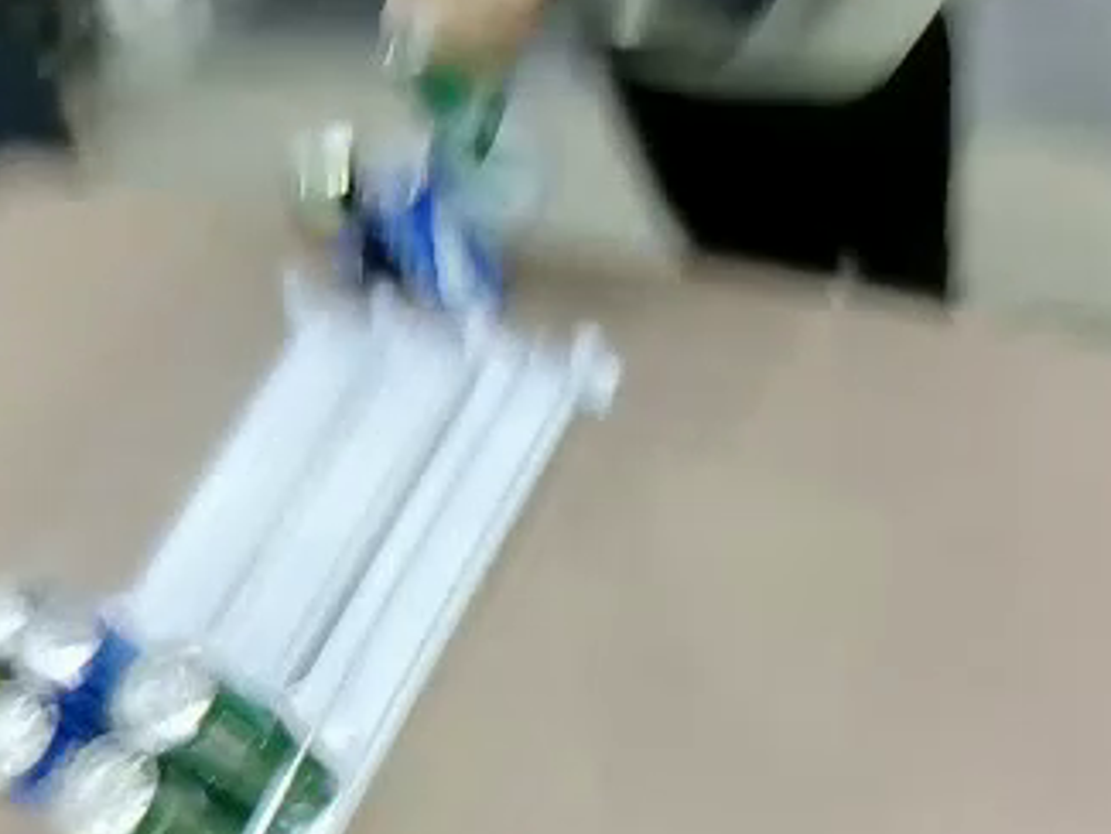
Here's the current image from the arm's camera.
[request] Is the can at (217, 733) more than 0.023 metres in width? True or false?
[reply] true
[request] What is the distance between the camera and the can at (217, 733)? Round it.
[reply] 0.53 metres
